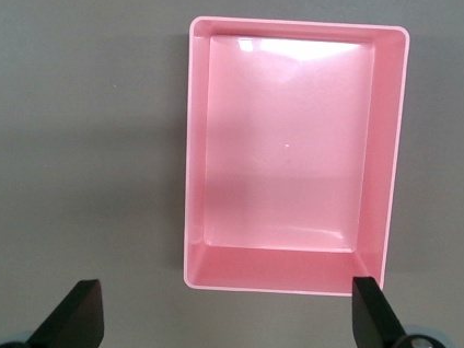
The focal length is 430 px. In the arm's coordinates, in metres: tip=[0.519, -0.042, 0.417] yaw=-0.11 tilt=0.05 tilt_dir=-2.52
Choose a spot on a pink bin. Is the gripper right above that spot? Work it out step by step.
Pink bin: at (194, 184)
Where the gripper would land: (254, 129)
Gap right in the image: about -0.074 m
Gap up in the image: about -0.058 m
Image right, in the arm's axes = (cos(yaw), sin(yaw)) = (cos(-0.11), sin(-0.11)) = (0.994, -0.110)
Image up, in the arm's axes = (-sin(yaw), cos(yaw)) = (0.110, 0.994)
Move = gap right * image right + gap up * image up = -0.074 * (0.994, -0.110) + (-0.058) * (0.110, 0.994) = (-0.080, -0.050) m
Goal = tip + move = (0.519, -0.042) + (-0.080, -0.050) = (0.439, -0.092) m
Distance to move = sqrt((-0.080)^2 + (-0.050)^2) = 0.094 m
Lined up (within 0.02 m)? 0.094 >= 0.02, so no
